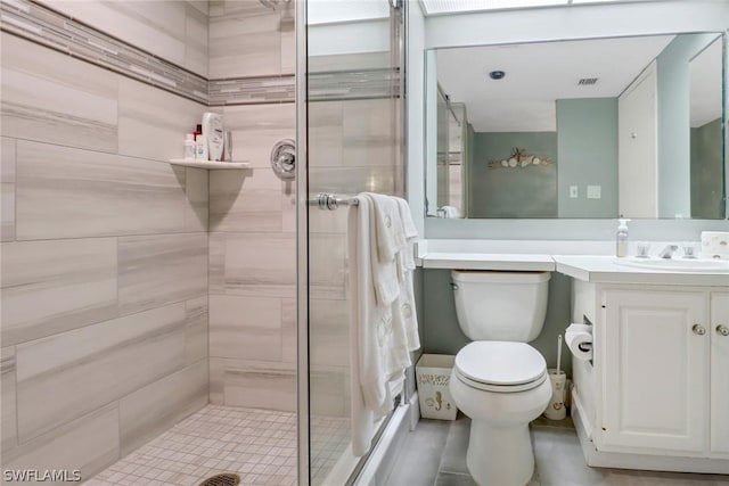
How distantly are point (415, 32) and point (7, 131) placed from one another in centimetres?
180

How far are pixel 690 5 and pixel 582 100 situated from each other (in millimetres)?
660

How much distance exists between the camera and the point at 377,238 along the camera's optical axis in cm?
137

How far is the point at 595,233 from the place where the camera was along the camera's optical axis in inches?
95.3

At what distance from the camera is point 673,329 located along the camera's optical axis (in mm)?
1738

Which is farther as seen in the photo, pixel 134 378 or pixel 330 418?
pixel 134 378

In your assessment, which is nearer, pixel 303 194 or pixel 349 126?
pixel 303 194

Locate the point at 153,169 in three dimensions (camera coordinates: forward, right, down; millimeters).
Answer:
(2125, -976, -342)

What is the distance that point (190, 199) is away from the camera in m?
2.39

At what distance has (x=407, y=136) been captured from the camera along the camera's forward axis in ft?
7.16

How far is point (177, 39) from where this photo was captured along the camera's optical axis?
2281mm

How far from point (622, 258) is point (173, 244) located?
216 centimetres

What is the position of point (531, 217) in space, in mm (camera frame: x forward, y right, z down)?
(2477, 898, -135)

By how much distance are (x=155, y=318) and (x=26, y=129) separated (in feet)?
3.15

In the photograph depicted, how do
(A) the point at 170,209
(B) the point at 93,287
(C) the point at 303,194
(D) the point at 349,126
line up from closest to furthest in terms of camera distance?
1. (C) the point at 303,194
2. (D) the point at 349,126
3. (B) the point at 93,287
4. (A) the point at 170,209

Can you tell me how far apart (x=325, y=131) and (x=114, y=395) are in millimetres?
1472

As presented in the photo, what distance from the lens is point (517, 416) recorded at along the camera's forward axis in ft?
5.36

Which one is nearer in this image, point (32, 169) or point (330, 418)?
point (330, 418)

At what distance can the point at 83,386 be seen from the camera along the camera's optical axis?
1757 mm

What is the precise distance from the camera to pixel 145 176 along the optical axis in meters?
2.07

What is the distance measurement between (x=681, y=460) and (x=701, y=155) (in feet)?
4.65

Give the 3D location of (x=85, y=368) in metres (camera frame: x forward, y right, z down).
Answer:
(1.77, -1.07, 0.48)

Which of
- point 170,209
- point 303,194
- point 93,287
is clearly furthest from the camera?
point 170,209
